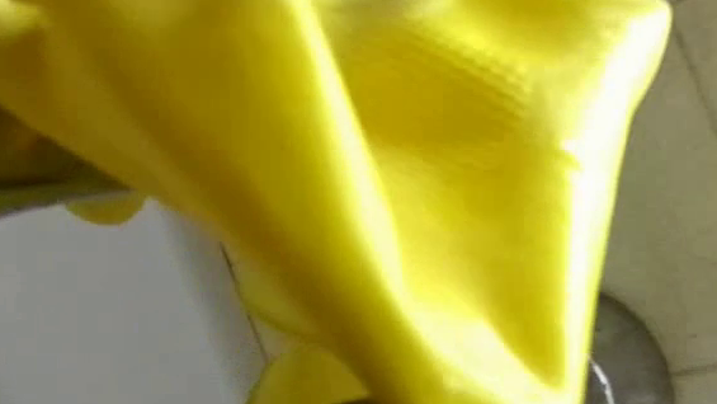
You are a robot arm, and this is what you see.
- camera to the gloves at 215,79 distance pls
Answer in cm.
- 10.9 centimetres
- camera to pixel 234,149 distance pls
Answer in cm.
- 10.9 centimetres
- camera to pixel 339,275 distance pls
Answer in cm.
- 10.7 centimetres
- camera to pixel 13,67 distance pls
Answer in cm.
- 13.1 centimetres
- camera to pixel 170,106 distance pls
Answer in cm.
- 11.1 centimetres
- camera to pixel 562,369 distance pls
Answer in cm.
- 11.3 centimetres
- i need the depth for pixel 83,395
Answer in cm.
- 51.7 centimetres
